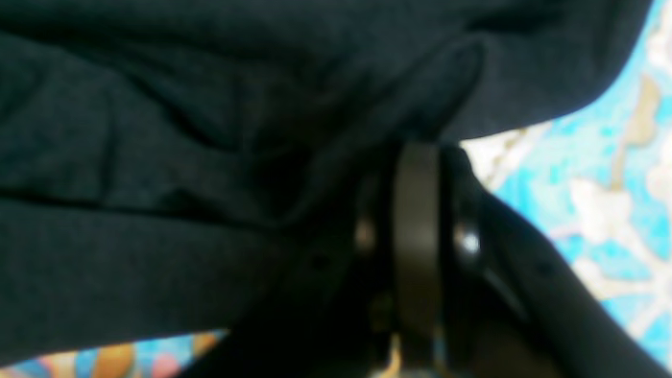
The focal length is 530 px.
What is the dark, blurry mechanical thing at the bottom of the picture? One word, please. Gripper
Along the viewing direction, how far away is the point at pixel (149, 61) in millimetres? Seen from the camera, the point at pixel (149, 61) lies at a depth of 124 mm.
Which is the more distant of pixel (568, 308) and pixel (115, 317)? Between pixel (115, 317) and pixel (568, 308), the one that lies farther from the camera is pixel (115, 317).
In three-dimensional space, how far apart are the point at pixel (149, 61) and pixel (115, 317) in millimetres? The vector from the point at pixel (149, 61) to pixel (115, 317) has a length of 58 mm.
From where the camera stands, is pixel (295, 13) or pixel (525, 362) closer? Out of pixel (295, 13) and pixel (525, 362), closest to the camera is pixel (525, 362).
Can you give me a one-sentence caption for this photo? A gripper reaches toward crumpled dark fabric lying on a colourful patterned surface.
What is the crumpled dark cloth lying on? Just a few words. A colourful floral-patterned surface
